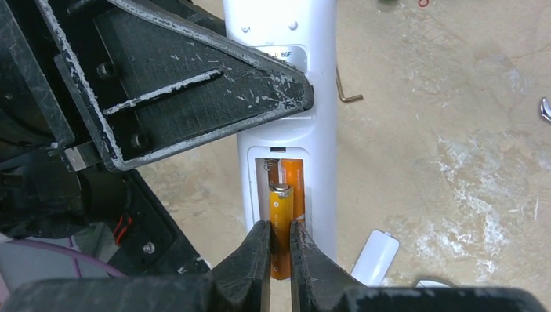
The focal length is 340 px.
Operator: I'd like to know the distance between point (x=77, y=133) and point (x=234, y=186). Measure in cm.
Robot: approximately 24.6 centimeters
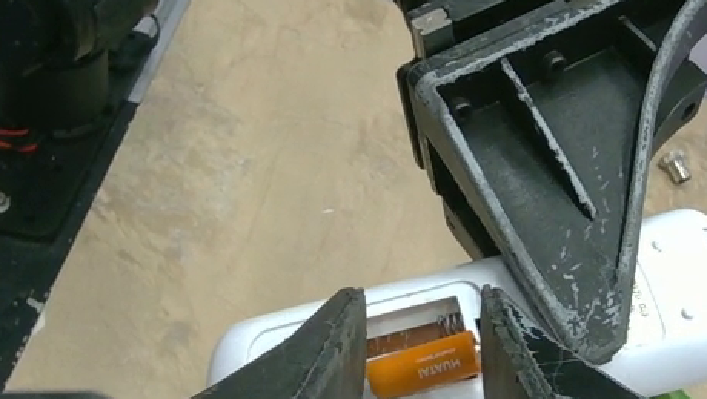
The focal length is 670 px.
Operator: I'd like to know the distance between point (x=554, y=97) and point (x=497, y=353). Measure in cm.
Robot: approximately 9.7 centimeters
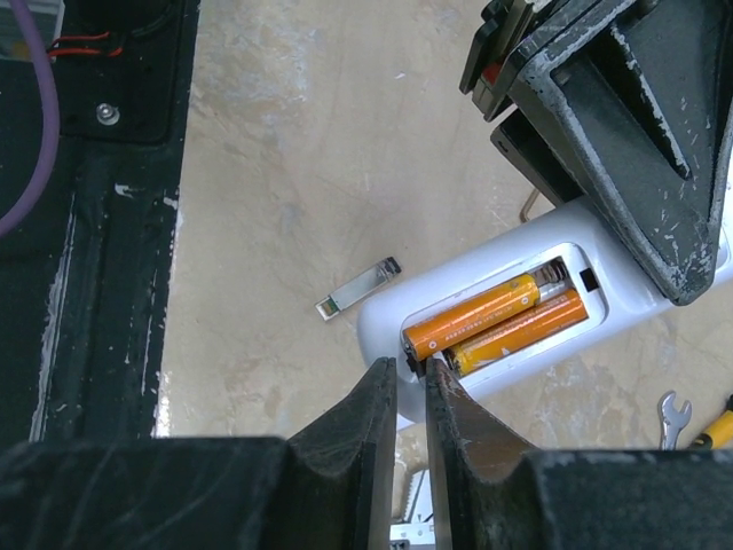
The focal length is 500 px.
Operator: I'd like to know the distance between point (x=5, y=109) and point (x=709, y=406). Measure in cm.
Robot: approximately 51.7 centimeters
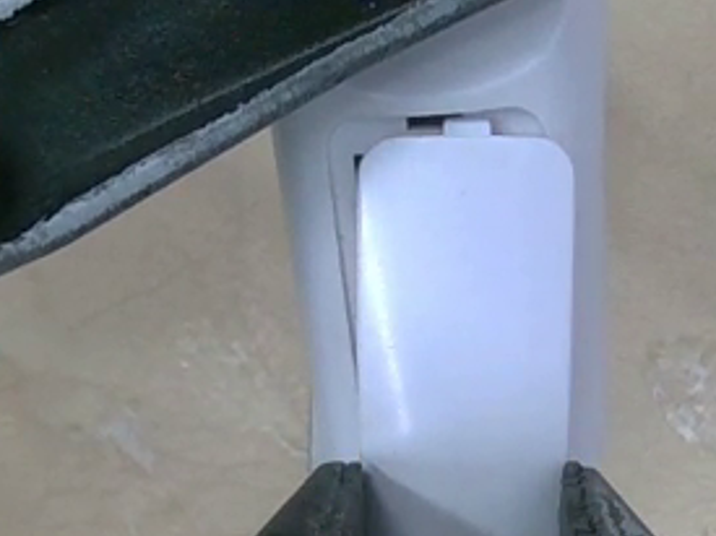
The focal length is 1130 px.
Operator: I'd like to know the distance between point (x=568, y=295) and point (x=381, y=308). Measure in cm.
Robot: approximately 2.3 centimeters
